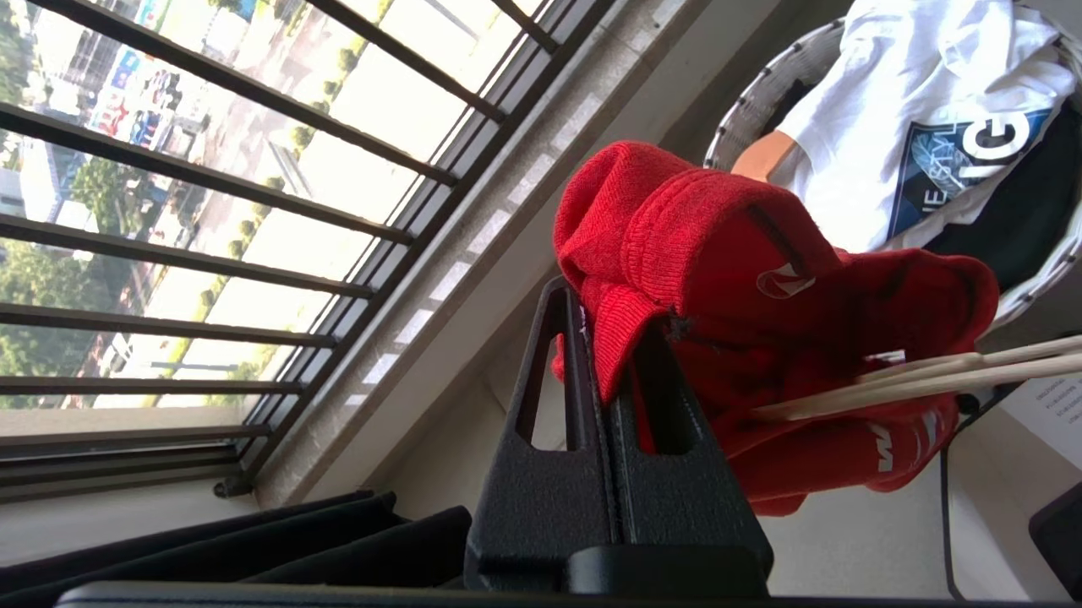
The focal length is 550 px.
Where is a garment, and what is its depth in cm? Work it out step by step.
Position in the image: (930, 108)
Edge pixels: (837, 60), (1003, 176)
Span in the image = √((1003 − 837)² + (176 − 60)²) = 203 px
True span ≈ 19.4 cm
Depth = focal length × true span ÷ span in the image = 550 × 19.4 ÷ 203 = 52.6 cm
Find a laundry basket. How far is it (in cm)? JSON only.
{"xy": [806, 60], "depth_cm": 62.5}
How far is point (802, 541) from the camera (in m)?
0.840
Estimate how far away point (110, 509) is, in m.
0.956
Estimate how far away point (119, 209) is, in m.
0.689
